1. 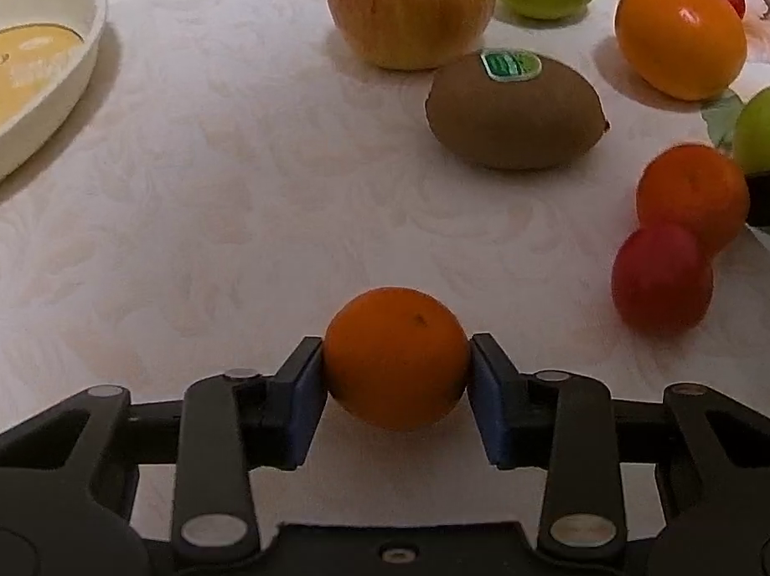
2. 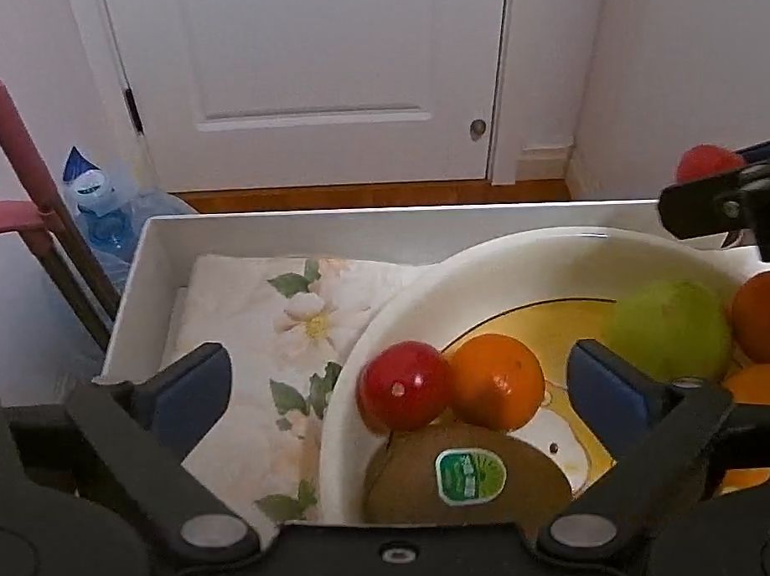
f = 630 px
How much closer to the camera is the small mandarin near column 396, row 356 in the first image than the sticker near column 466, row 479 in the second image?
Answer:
4.0 centimetres.
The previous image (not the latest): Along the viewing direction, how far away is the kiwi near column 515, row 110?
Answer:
~20.5 centimetres.
